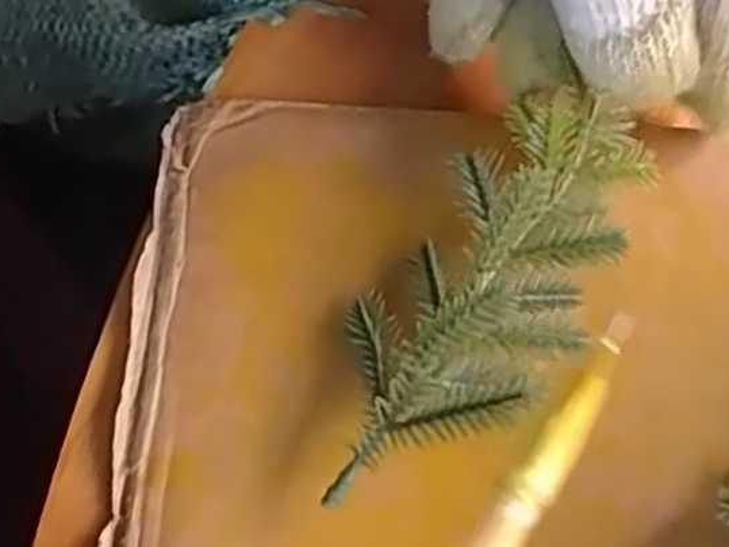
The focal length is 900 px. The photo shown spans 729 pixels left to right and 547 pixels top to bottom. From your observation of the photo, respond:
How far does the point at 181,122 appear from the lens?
247 mm

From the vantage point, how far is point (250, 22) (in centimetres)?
25.9

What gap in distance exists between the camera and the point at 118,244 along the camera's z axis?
421mm

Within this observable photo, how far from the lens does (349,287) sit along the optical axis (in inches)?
8.90

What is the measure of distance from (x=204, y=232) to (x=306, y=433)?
5.9cm

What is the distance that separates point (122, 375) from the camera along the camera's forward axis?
0.225m

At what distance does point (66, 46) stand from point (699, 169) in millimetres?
202

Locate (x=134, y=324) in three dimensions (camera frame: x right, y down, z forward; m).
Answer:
(-0.058, 0.013, 0.228)

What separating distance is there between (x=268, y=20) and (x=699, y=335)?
0.147m

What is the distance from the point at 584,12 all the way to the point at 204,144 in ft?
0.345

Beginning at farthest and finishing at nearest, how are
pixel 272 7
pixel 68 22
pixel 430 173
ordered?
pixel 68 22 → pixel 272 7 → pixel 430 173

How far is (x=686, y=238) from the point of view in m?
0.231

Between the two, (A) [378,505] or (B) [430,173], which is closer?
(A) [378,505]

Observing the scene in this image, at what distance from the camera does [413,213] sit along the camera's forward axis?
0.756 ft

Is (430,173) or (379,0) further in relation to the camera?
(379,0)

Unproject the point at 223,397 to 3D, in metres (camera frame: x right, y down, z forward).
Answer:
(-0.034, 0.030, 0.221)

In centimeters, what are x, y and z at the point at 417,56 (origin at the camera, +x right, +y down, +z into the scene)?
(1.5, -6.2, 25.5)

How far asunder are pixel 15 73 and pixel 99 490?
0.171m

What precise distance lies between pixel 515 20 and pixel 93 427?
144 millimetres

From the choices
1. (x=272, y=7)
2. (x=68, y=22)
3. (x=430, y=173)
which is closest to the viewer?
(x=430, y=173)

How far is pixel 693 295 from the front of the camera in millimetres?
228

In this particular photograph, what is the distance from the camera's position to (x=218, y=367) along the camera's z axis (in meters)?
0.224

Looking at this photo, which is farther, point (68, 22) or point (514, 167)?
point (68, 22)
